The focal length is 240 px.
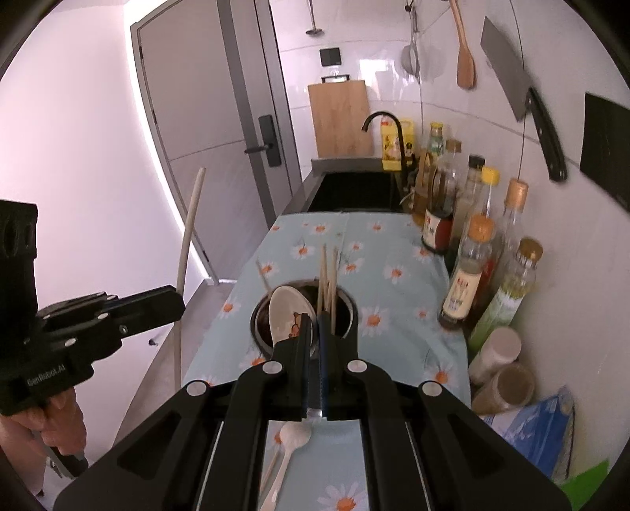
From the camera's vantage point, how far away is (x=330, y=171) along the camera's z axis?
1.056 m

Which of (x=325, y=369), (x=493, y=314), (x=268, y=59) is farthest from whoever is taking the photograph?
(x=268, y=59)

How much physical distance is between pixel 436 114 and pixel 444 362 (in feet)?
2.532

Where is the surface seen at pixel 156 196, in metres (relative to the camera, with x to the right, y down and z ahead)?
(-1.048, -0.435, 1.344)

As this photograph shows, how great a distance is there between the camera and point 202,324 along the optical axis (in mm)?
1605

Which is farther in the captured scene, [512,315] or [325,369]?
[512,315]

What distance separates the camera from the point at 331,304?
0.836ft

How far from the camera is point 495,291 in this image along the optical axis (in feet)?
0.900

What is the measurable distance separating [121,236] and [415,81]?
1749 mm

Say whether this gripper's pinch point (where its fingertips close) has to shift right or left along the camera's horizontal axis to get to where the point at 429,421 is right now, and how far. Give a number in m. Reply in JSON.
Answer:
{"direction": "right", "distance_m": 0.033}

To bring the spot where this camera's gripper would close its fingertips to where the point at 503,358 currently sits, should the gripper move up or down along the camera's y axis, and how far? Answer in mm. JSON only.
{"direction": "down", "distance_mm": 84}

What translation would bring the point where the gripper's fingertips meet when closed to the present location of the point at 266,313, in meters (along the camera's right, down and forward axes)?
(-0.050, 0.020, 0.120)

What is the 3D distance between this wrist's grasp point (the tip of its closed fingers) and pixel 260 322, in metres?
0.125

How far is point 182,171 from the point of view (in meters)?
1.309

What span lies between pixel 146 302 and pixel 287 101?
1.139 metres

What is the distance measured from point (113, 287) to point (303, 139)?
1.363 meters

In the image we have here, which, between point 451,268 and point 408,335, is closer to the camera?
point 408,335

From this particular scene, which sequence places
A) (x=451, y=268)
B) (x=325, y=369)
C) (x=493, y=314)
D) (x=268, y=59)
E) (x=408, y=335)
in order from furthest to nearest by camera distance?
(x=268, y=59) → (x=451, y=268) → (x=408, y=335) → (x=493, y=314) → (x=325, y=369)

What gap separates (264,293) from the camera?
0.502 metres

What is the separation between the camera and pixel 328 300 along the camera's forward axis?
25.7 cm

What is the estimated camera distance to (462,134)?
0.457 m

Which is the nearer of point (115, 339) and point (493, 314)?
point (115, 339)

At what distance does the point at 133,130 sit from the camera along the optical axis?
3.387 ft

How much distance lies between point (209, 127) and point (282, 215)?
0.826m

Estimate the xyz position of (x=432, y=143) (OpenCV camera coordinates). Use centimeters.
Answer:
(33.0, -32.5, 55.2)

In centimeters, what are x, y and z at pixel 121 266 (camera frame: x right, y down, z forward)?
(-115.5, 3.6, 113.0)

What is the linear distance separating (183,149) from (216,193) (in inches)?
14.42
